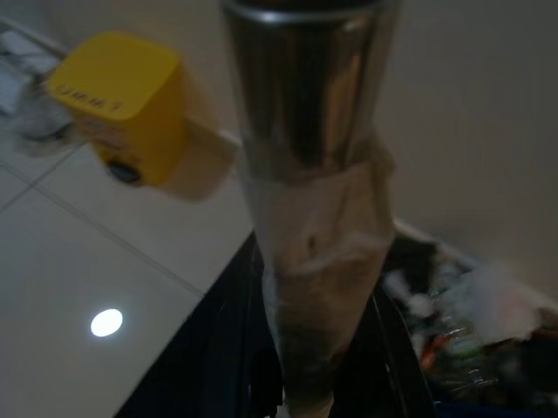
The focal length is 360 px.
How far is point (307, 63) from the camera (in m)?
0.118
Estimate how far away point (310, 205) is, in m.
0.073
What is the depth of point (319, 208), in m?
0.073
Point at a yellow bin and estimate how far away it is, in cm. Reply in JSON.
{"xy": [131, 134], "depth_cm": 78.6}
